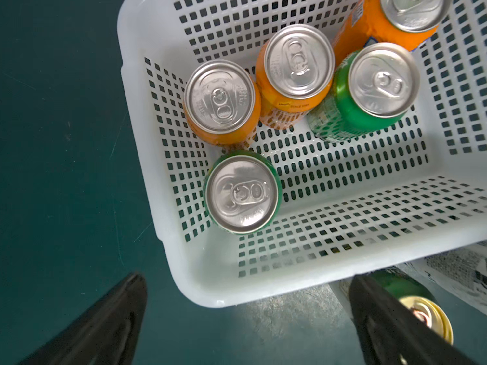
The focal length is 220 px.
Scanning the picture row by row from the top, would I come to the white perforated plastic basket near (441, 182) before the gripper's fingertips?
yes

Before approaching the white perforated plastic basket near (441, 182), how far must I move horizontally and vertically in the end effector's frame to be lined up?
21.5 centimeters right, 4.0 centimeters down

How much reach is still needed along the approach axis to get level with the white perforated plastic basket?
14.6 centimeters

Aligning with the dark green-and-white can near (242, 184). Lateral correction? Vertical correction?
0.5 centimeters left, 0.1 centimeters up

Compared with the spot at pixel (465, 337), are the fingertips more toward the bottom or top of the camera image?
top

